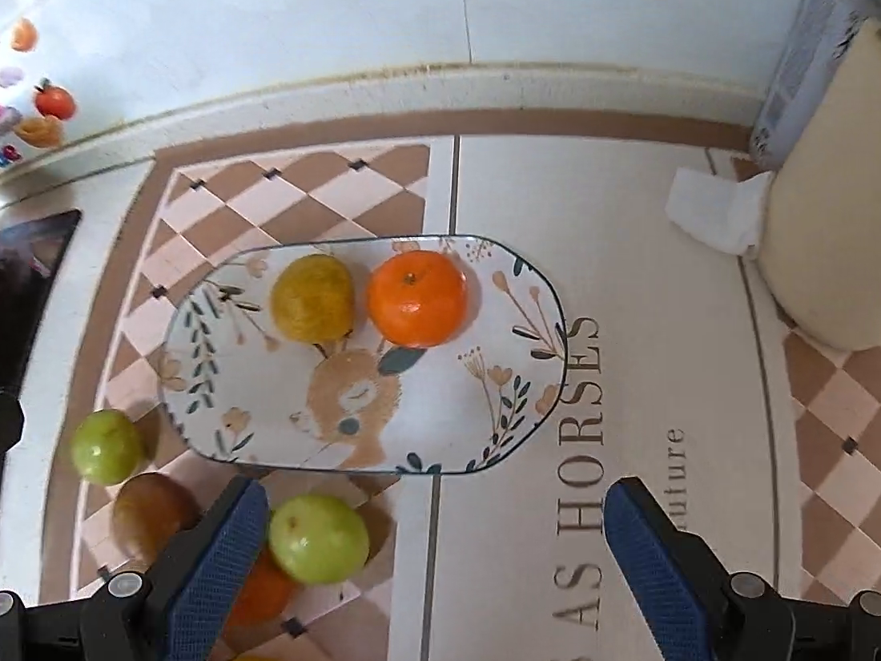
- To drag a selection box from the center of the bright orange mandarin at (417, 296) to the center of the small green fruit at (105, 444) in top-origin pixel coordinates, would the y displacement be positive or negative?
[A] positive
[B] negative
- A
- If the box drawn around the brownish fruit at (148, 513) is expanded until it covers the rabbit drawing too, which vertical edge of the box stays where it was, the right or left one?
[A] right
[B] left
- B
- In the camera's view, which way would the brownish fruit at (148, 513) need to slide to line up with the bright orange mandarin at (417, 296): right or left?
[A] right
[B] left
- A
